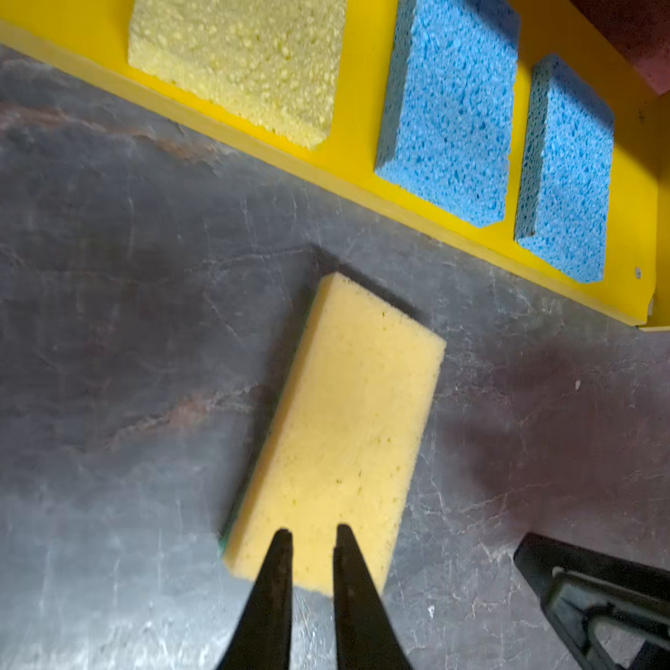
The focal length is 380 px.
What is the projected distance from the fingertips to the pale yellow sponge at (334, 466) along the approach direction, in millimeters? Leave out the unit. Answer: 52
lateral delta fingertips to the pale yellow sponge at (334, 466)
(in millimeters) Leave out the unit. Positive means right. Answer: +8
